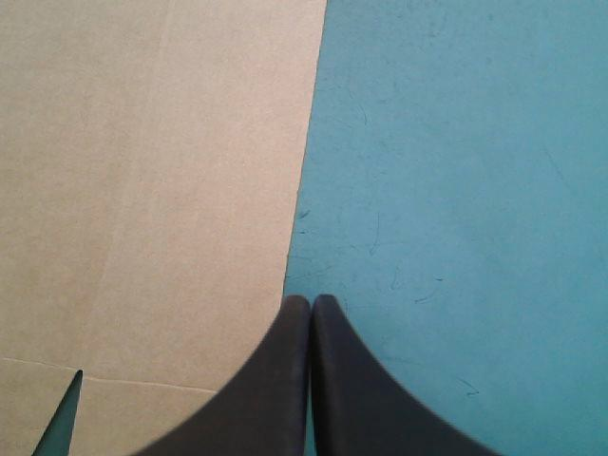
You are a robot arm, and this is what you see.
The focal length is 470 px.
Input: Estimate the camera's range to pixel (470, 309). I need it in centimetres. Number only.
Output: 27.5
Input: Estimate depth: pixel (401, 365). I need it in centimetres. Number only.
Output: 26.6
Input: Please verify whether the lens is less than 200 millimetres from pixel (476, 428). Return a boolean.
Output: false
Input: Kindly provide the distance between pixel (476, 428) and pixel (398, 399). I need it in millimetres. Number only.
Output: 223
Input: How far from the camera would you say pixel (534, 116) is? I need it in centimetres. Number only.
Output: 30.3
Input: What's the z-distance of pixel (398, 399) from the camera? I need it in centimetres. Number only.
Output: 7.5
